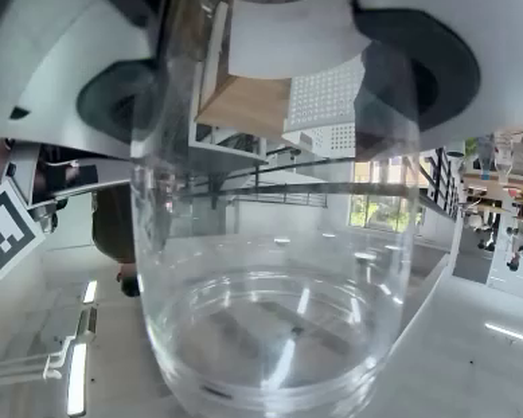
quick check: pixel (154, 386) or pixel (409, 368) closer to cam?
pixel (154, 386)
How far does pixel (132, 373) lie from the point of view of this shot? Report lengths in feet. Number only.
6
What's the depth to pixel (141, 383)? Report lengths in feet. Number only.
6
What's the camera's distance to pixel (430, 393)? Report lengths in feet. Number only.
5
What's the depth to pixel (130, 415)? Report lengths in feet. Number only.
4
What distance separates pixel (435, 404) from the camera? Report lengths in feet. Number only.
5
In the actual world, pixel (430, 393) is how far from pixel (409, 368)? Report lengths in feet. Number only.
2
